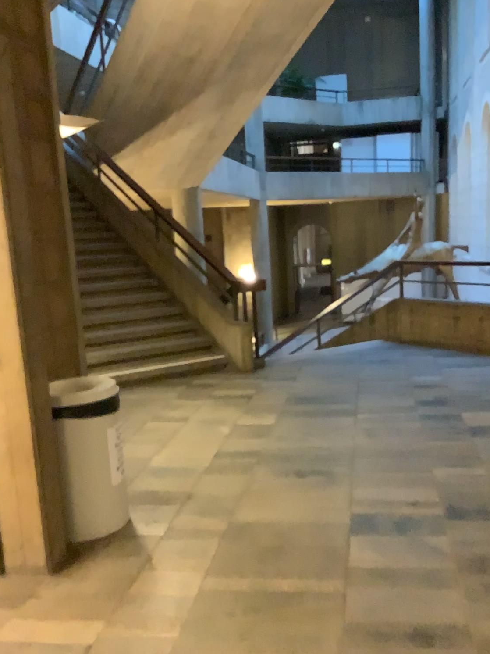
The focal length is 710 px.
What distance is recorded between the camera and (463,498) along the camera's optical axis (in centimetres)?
358

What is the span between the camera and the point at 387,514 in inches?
136

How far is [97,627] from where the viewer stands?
265 cm

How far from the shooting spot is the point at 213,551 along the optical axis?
126 inches

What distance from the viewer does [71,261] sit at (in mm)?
4065

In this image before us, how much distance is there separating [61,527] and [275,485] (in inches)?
48.9

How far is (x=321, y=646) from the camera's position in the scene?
95.3 inches

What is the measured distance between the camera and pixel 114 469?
3522mm

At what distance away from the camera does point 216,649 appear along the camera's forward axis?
2445mm

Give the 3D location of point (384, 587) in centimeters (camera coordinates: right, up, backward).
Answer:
(55, -104, -278)

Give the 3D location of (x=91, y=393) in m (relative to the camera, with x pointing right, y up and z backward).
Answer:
(-0.75, -0.32, -3.46)

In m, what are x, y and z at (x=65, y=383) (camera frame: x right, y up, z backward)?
(-0.88, -0.28, -3.47)

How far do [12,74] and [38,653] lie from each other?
2.23 metres

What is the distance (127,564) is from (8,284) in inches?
52.4

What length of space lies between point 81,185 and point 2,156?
67.3 inches

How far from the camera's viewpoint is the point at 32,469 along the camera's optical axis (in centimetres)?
304
